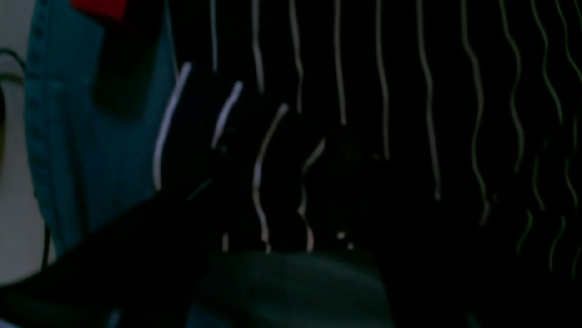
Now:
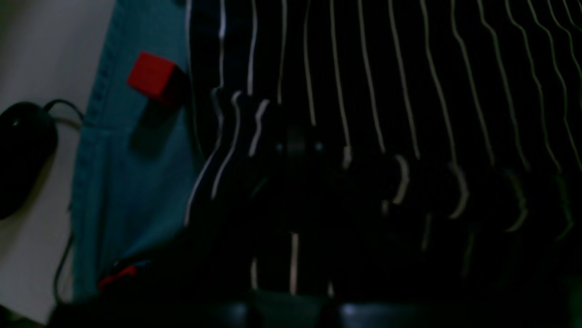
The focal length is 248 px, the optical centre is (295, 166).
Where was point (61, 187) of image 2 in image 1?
[15, 167]
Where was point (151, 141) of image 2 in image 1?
[125, 95]
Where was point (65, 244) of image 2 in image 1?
[41, 237]
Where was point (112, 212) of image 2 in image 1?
[92, 193]
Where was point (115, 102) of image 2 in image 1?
[60, 39]
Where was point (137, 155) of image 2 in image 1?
[109, 116]
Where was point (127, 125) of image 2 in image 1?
[85, 72]
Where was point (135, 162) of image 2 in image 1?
[108, 125]
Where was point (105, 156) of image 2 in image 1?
[64, 120]
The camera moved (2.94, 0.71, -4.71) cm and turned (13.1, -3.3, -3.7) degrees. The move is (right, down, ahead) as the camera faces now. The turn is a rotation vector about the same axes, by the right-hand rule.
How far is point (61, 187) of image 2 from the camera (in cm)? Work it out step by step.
Match in image 1: (15, 167)
Lens distortion: too large to triangulate
Depth ≈ 20.9 cm
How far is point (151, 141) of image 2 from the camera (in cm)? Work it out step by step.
Match in image 1: (125, 95)
Lens distortion: small
Corrected for the turn = (125, 95) rotated by (-13.1, 3.3, 3.7) degrees = (154, 145)
Disparity in y = 145 − 141 = 4 px, too small to triangulate
Depth ≈ 21.2 cm
